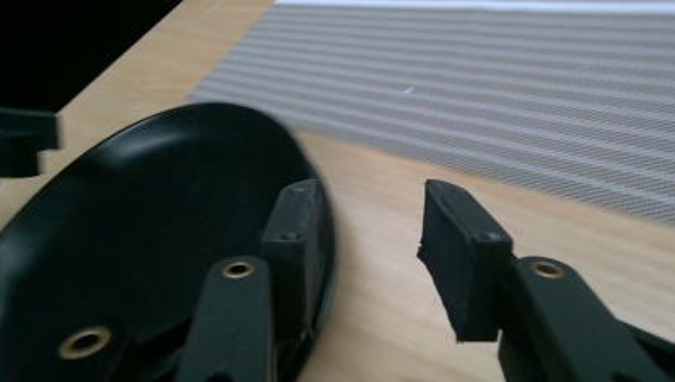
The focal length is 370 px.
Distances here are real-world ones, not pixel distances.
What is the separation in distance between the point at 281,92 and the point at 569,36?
0.209 metres

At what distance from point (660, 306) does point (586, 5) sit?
0.208m

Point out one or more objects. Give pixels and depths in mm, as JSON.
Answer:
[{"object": "plate", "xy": [153, 213], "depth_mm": 238}]

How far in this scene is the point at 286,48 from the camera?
336 millimetres

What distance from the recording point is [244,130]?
0.234m

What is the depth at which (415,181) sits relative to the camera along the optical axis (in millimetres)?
213

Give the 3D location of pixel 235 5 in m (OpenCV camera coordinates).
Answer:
(-0.117, -0.214, 0.422)

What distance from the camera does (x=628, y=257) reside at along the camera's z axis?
0.517 feet

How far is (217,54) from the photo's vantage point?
37.1cm

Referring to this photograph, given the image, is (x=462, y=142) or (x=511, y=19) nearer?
(x=462, y=142)

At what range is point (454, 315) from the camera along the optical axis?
78mm

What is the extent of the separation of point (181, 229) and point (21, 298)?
4.07 inches

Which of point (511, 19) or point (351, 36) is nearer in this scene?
point (511, 19)

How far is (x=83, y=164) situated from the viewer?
25.2cm

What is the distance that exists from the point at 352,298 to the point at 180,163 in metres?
0.148

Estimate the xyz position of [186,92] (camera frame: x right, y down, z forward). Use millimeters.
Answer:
(-143, -94, 348)

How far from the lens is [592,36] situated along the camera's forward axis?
0.232 m

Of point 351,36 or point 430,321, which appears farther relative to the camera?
point 351,36
